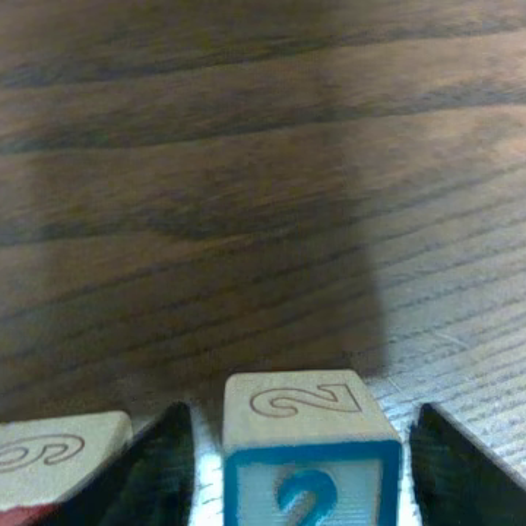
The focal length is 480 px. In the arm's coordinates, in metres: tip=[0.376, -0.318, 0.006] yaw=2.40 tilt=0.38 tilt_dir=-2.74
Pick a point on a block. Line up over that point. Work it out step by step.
Block: pixel (313, 446)
Going straight down, the gripper lands at: (293, 431)
Offset right in the picture ~ 0.000 m
Offset up in the picture ~ 0.007 m (as if seen from straight overhead; perspective puts the point's pixel below the landing spot)
Picture right, in the arm's axes = (cos(yaw), sin(yaw)) = (cos(2.40), sin(2.40)) = (-0.737, 0.675)
Picture up, in the arm's axes = (-sin(yaw), cos(yaw)) = (-0.675, -0.737)
Move = offset right * picture right + offset up * picture up = 0.000 * (-0.737, 0.675) + 0.007 * (-0.675, -0.737) = (-0.005, -0.005) m
New position = tip + move = (0.376, -0.318) + (-0.005, -0.005) = (0.371, -0.323) m
Length of the move = sqrt((-0.005)**2 + (-0.005)**2) = 0.007 m
Already lined up (within 0.02 m)? 0.007 < 0.02, so yes
